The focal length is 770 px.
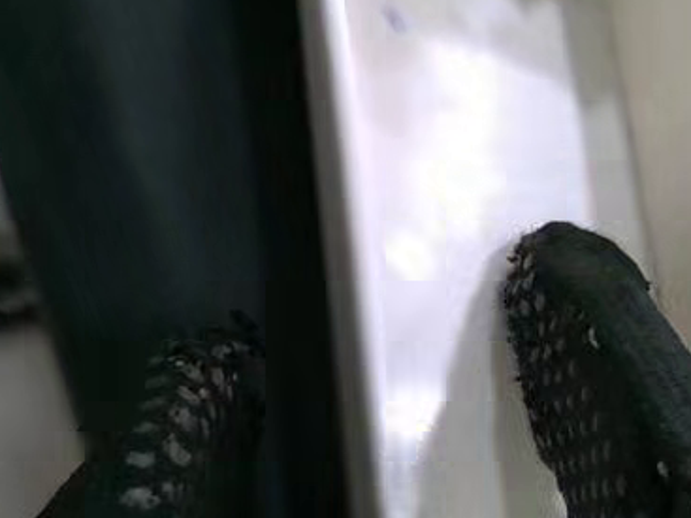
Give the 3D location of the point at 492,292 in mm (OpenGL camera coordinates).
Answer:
(22, -5, -112)

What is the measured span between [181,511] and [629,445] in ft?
0.133

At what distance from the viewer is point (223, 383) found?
3.47 inches

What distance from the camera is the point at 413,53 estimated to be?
0.405ft

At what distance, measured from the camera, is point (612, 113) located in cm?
13.5

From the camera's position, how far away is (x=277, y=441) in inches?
3.90

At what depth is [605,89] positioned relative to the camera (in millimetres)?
135

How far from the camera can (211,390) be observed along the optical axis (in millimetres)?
85

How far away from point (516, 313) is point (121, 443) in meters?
0.049

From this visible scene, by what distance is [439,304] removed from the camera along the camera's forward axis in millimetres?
109

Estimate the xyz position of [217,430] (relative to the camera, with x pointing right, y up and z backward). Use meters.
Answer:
(-0.014, -0.019, -0.083)

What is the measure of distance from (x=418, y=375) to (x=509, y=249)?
2.6cm

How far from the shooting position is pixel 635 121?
13.5 centimetres

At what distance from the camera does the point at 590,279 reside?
0.277ft

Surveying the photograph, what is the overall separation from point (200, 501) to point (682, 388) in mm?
46

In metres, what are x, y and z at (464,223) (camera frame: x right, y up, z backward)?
(0.018, 0.005, -0.116)

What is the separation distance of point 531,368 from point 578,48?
72 mm
